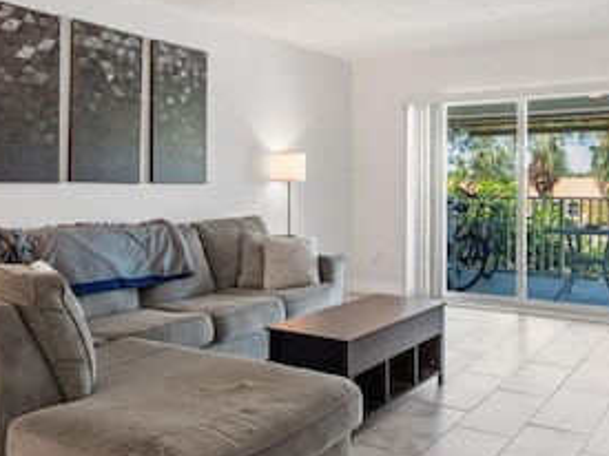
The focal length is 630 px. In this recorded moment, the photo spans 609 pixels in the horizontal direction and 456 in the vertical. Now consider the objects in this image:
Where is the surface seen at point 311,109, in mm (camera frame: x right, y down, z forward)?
(87, -1143, 5978)

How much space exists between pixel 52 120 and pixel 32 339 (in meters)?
2.09

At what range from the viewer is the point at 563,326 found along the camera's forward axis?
498cm

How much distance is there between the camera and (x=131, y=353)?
111 inches

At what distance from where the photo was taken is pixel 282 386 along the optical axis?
7.29 ft

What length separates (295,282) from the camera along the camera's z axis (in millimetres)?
4486

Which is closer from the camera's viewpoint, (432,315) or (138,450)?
(138,450)

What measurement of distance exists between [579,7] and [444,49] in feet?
5.55

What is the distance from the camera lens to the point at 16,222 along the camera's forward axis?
151 inches

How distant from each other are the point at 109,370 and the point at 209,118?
9.11 ft

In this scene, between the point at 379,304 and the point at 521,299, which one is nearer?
the point at 379,304

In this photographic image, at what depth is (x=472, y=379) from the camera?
12.4 feet

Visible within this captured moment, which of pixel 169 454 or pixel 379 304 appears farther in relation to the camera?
pixel 379 304

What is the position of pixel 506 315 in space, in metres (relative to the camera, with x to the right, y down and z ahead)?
(1.78, 0.75, 5.44)

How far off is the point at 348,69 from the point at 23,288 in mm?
4906

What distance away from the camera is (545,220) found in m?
5.61

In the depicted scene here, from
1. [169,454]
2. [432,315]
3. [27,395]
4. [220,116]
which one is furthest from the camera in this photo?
[220,116]

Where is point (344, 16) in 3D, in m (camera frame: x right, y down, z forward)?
(0.32, -1.61, 4.67)

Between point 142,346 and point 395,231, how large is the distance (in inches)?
150

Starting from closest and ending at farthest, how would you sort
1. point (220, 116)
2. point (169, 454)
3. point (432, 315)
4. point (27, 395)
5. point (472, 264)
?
point (169, 454), point (27, 395), point (432, 315), point (220, 116), point (472, 264)

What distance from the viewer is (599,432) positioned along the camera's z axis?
2946 millimetres

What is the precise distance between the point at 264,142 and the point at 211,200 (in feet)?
2.56

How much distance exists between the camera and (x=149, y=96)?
14.7 feet
